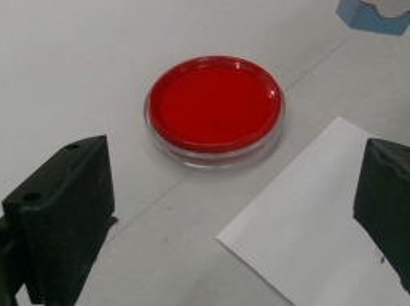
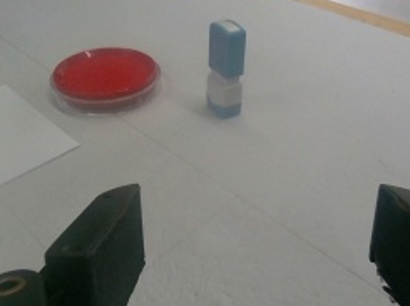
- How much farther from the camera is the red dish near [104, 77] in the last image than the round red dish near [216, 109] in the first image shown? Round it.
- 7 cm
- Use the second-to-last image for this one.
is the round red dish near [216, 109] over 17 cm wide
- no
